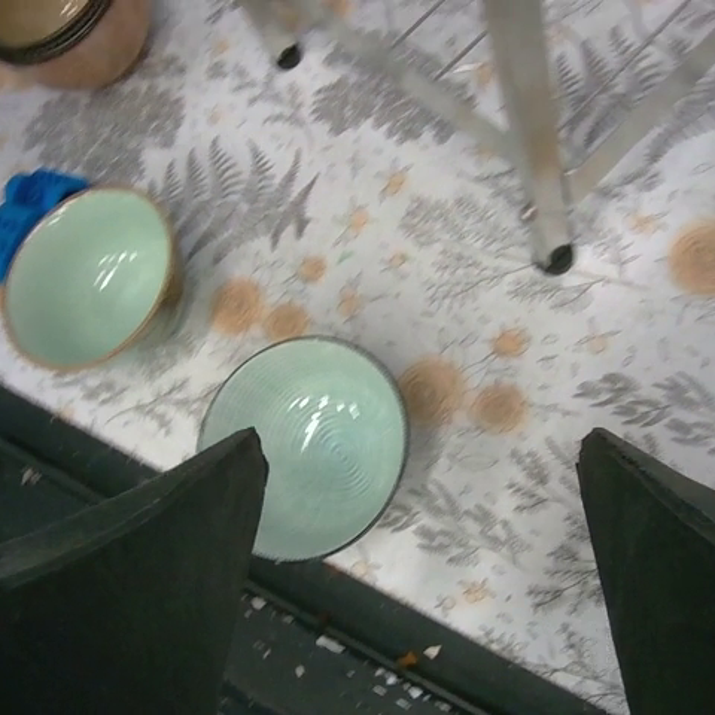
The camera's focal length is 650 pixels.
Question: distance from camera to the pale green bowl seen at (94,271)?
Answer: 42.3 cm

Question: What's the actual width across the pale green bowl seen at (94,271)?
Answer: 11.1 cm

